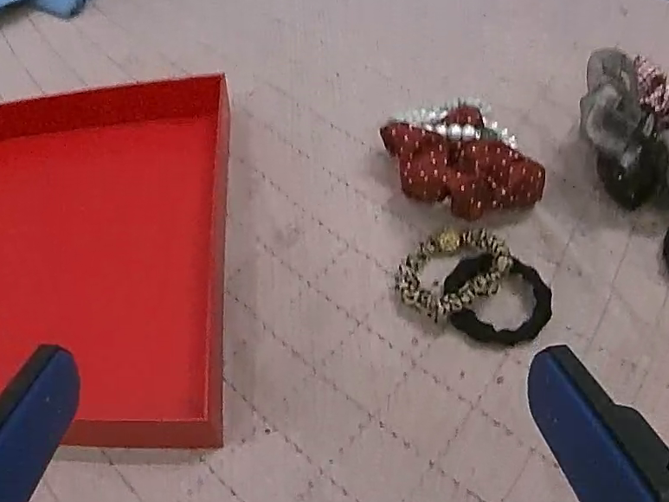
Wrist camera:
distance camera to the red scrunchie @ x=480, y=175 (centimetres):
28.2
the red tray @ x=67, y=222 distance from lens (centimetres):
30.3
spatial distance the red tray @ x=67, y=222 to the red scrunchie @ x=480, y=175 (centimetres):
24.5
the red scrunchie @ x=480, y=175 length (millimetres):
86
